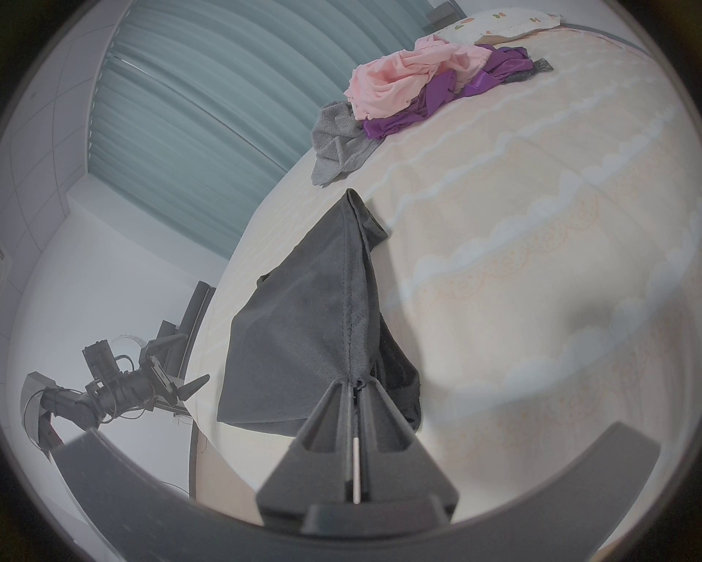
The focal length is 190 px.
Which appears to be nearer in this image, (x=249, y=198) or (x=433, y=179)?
(x=433, y=179)

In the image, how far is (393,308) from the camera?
0.125 meters

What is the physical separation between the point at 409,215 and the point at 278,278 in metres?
0.182

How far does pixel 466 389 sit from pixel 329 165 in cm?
37.4

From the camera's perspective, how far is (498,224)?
0.096m

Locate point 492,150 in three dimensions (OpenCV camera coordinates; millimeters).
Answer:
(121, -111, 117)

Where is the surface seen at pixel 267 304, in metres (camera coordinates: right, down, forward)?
(-0.110, 0.031, 0.240)

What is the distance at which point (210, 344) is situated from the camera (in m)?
0.493

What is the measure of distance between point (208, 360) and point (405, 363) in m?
0.578

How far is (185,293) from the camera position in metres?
1.959

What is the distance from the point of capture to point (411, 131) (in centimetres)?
23.1

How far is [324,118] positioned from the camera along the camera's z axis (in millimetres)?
273

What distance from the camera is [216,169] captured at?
1.387 m

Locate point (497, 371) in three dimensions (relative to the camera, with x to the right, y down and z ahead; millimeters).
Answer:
(66, 41, 67)

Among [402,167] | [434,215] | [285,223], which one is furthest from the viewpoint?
[285,223]

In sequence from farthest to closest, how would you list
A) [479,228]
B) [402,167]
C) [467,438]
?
[402,167] > [479,228] > [467,438]

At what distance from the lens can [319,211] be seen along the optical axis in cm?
31.0

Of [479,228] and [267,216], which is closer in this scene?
[479,228]

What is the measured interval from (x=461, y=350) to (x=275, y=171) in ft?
6.102

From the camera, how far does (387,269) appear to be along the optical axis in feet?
0.478

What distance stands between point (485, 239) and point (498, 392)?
8.4cm

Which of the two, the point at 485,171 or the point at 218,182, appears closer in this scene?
the point at 485,171

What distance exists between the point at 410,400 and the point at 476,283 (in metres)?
0.072
